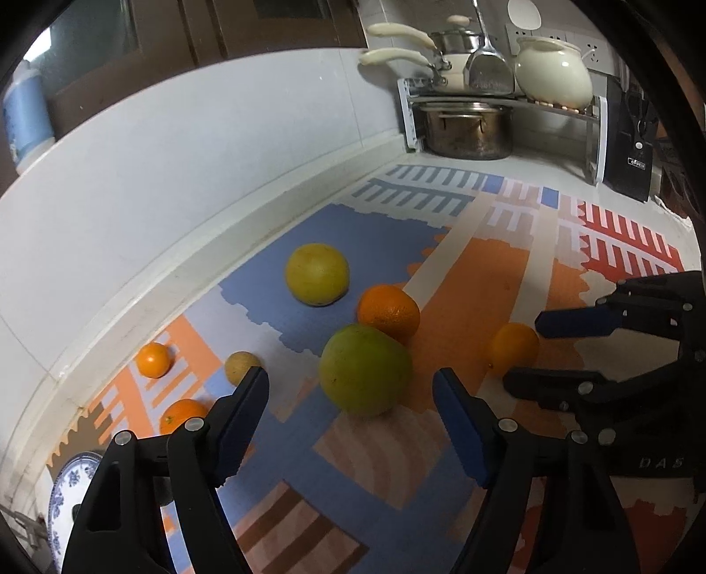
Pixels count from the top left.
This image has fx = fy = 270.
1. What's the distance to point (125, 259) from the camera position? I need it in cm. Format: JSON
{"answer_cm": 21.3}
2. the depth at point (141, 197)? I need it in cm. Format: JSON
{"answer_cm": 20.7}
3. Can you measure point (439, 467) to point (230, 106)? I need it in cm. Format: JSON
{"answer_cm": 38.7}
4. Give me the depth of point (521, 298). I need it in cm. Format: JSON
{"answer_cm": 17.7}
